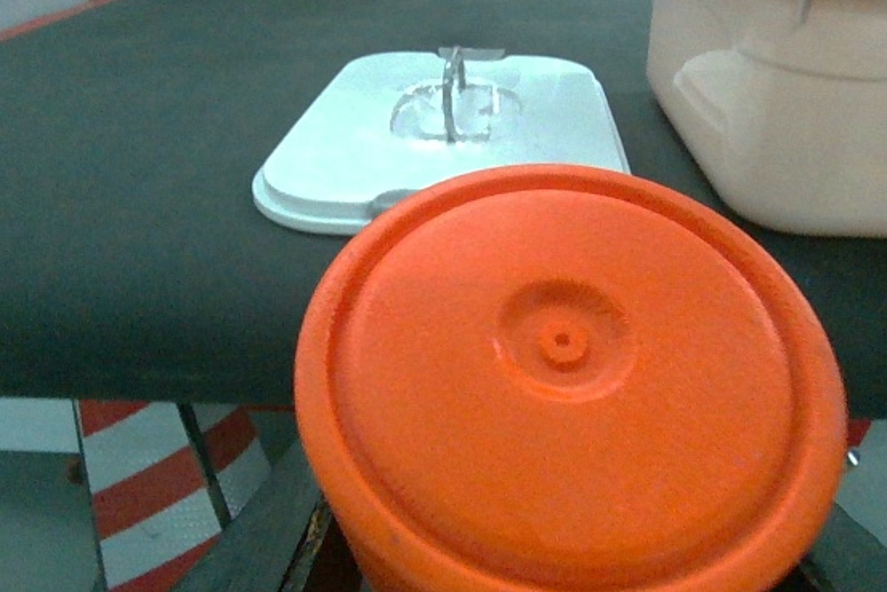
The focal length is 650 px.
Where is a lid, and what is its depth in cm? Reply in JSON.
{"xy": [570, 393], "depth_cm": 6.2}
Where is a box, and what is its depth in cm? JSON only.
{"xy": [805, 64], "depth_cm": 29.8}
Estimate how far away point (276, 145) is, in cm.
48.2
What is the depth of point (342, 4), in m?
0.96
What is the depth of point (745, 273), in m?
0.07
